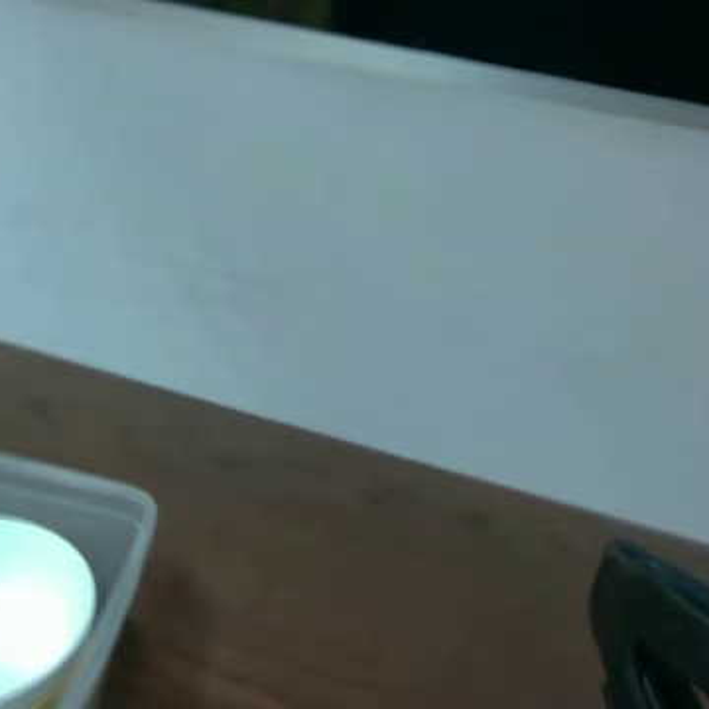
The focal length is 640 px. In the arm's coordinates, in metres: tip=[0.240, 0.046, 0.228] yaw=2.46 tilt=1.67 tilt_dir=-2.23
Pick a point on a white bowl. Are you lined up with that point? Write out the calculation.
White bowl: pixel (40, 607)
Going straight down, the gripper lands: below the picture
Offset right in the picture ≈ -0.094 m
Offset up in the picture ≈ 0.176 m
Picture right, in the arm's axes = (cos(yaw), sin(yaw)) = (cos(2.46), sin(2.46)) = (-0.777, 0.630)
Picture up, in the arm's axes = (-sin(yaw), cos(yaw)) = (-0.630, -0.777)
Move = offset right · picture right + offset up · picture up = -0.094 · (-0.777, 0.630) + 0.176 · (-0.630, -0.777) = (-0.038, -0.196) m
New position = tip + move = (0.240, 0.046) + (-0.038, -0.196) = (0.202, -0.150) m
Distance to move = √((-0.038)² + (-0.196)²) = 0.200 m
Lined up (within 0.02 m)? 0.200 ≥ 0.02, so no
